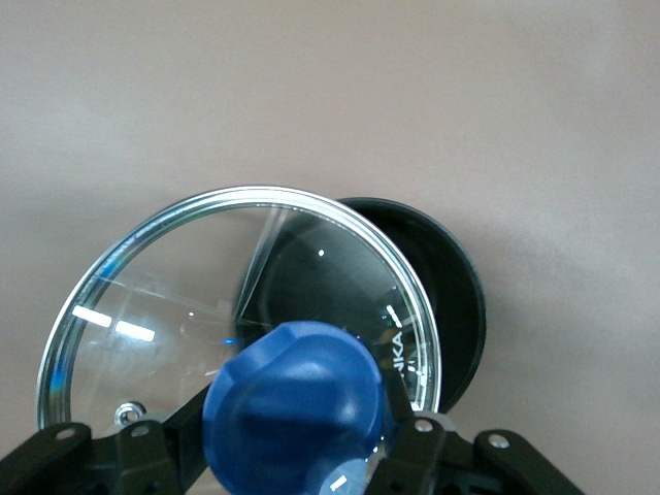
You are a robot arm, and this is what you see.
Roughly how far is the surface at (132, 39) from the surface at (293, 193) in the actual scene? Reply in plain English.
Around 235 millimeters, point to point.
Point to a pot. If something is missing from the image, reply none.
(460, 310)
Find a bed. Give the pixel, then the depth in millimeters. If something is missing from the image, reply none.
none
